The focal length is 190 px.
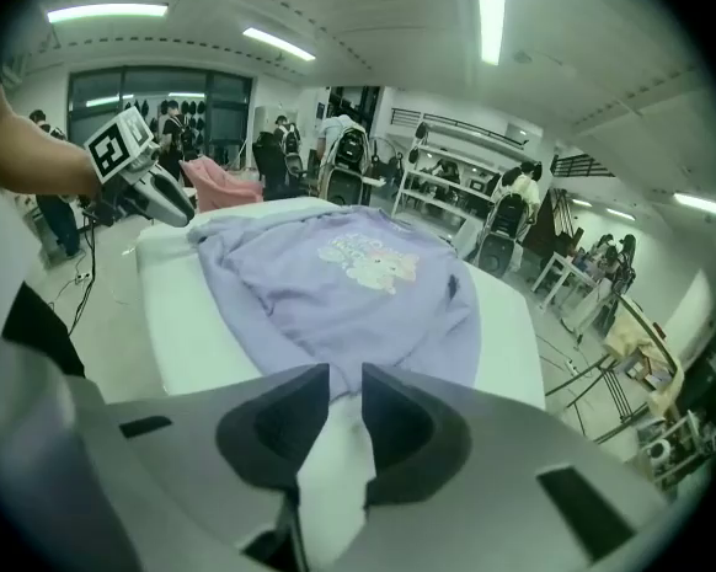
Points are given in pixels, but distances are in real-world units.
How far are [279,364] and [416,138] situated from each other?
11.043 feet

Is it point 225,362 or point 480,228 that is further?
point 480,228

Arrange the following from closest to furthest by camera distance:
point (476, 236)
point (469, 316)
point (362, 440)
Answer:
point (362, 440), point (469, 316), point (476, 236)

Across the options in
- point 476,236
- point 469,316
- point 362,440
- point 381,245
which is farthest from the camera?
point 476,236

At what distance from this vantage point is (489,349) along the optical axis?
0.242 metres

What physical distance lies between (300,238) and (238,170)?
450.4 cm

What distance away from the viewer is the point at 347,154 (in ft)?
4.504

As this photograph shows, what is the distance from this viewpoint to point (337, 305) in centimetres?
24.8

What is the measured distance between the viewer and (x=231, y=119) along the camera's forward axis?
8.375 feet

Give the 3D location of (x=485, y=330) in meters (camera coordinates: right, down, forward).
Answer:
(0.211, 0.075, 0.276)

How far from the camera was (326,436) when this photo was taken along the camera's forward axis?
12.6 centimetres

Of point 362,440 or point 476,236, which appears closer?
point 362,440

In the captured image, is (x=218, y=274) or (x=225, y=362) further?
(x=218, y=274)

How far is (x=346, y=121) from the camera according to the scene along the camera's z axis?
127.3cm

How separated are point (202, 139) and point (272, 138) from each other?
2619 millimetres

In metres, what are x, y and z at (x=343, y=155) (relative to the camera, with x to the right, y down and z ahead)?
(-0.108, -1.113, 1.378)

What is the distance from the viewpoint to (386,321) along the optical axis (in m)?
0.242

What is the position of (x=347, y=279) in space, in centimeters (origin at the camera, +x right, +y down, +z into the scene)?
(-1.6, -1.0, 28.9)

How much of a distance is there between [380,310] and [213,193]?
1712 millimetres

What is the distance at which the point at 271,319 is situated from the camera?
0.676 feet

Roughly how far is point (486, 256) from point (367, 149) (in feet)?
4.941

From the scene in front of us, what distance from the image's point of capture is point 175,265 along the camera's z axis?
222 mm

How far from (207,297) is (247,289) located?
2.19 inches
